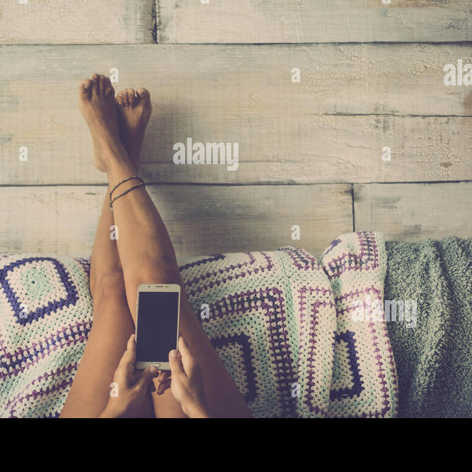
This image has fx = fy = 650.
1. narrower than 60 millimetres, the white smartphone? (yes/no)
No.
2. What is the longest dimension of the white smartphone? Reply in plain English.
Estimated 148 millimetres.
